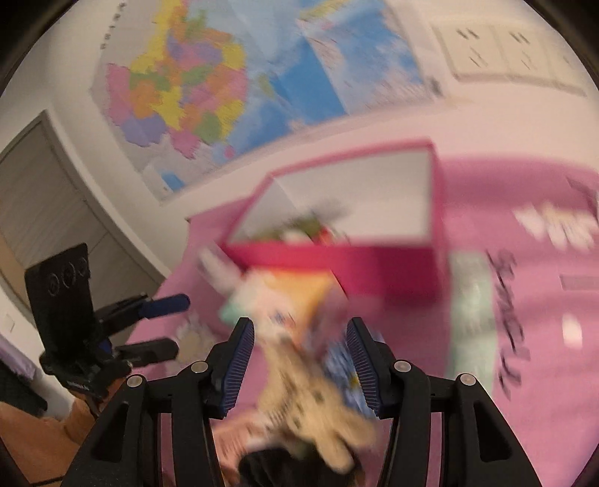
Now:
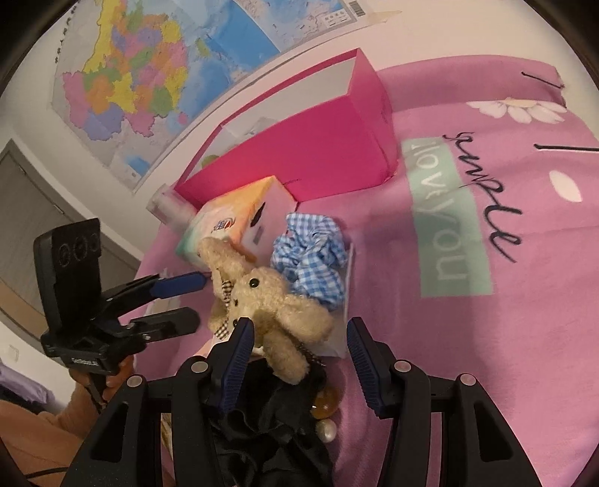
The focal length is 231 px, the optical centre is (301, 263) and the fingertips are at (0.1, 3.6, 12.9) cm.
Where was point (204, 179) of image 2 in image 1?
[258, 252]
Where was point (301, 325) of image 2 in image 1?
[355, 437]
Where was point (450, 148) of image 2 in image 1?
[491, 274]
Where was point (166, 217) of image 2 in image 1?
[210, 276]
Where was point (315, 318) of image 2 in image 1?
[364, 433]
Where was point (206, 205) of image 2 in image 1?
[254, 274]
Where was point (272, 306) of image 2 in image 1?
[333, 420]
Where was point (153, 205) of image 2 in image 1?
[198, 260]
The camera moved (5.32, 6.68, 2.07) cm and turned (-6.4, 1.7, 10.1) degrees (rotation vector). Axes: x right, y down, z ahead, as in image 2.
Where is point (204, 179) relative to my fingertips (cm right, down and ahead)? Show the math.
In image 1: (258, 252)
Lens distortion: too large to triangulate
Depth ≈ 24.5 cm
Right of the camera ≈ -11.6 cm
Down from the camera ≈ -10.1 cm
Offset = (right, down, depth) - fingertips = (-11.6, -10.1, 24.5) - (0.1, 3.6, 12.9) = (-11.7, -13.7, 11.6) cm
Would closing now pinch that exact spot? no
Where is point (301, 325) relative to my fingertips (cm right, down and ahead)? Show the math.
In image 1: (355, 437)
Lens distortion: too large to triangulate
Depth ≈ 11.6 cm
Right of the camera = (x - centre x) · depth / focal length = (301 - 301) · 11.6 / 231 = 0.0 cm
Down from the camera = (y - centre y) · depth / focal length = (325 - 263) · 11.6 / 231 = 3.1 cm
Offset = (right, down, depth) - fingertips = (0.0, 3.1, 11.6) - (0.1, 3.6, 12.9) = (-0.1, -0.5, -1.3) cm
Would closing now pinch that exact spot? yes
